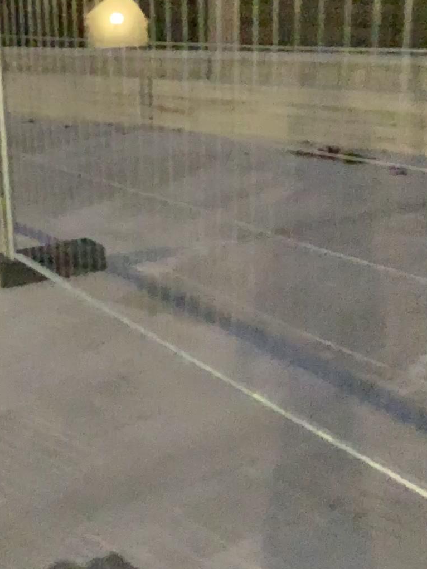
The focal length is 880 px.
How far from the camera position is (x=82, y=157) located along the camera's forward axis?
3962 mm

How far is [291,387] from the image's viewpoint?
3501 mm

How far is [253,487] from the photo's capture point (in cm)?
283

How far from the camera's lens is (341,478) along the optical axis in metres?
2.87

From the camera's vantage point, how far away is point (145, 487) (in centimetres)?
284

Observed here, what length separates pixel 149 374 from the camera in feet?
12.0

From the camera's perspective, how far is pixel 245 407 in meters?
3.37

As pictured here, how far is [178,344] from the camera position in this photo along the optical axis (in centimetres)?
394

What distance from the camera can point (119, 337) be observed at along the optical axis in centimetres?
405
